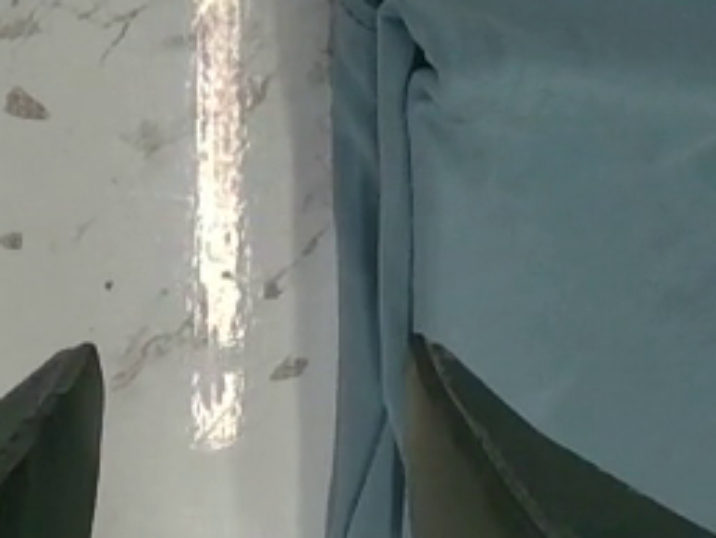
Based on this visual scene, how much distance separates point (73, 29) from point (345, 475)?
0.473ft

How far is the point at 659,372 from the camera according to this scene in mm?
314

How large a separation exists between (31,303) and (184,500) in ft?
0.250

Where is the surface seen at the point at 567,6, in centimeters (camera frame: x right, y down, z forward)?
(4.6, -5.9, 24.6)

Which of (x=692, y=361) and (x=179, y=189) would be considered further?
(x=692, y=361)

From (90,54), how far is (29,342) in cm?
7.5

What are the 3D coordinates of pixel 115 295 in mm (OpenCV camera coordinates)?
(-63, 7, 276)

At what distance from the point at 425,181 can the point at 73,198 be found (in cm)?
8.6

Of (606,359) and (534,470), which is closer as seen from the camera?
(534,470)

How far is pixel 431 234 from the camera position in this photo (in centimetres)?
25.5

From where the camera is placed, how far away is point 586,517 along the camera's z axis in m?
0.090

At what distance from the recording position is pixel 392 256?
0.847ft

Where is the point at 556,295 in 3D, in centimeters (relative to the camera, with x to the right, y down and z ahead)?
(5.0, 0.7, 28.4)

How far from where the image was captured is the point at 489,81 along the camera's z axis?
9.36 inches

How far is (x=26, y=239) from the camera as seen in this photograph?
262mm

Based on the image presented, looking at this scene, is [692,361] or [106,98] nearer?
[106,98]

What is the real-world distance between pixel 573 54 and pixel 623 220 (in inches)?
2.27

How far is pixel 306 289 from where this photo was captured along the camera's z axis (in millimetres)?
299

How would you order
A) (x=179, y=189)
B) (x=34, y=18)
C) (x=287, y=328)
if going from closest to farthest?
(x=34, y=18)
(x=179, y=189)
(x=287, y=328)

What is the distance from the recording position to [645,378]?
0.313 metres

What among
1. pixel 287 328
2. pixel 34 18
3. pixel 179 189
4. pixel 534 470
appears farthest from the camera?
pixel 287 328

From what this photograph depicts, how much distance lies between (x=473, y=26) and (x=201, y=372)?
121mm

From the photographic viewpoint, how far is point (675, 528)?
0.291 ft
